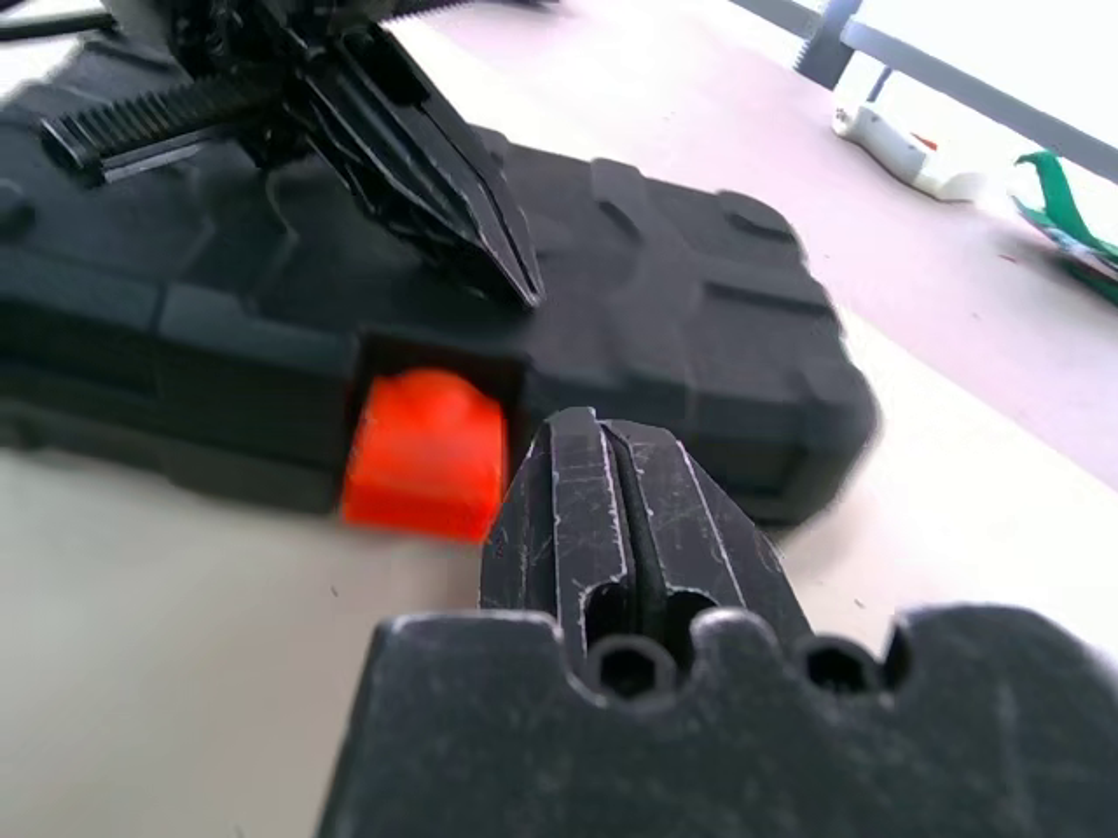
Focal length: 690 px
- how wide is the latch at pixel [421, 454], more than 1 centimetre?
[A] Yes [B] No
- [A]
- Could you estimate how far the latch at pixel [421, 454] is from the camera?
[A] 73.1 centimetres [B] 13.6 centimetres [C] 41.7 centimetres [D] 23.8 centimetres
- [B]
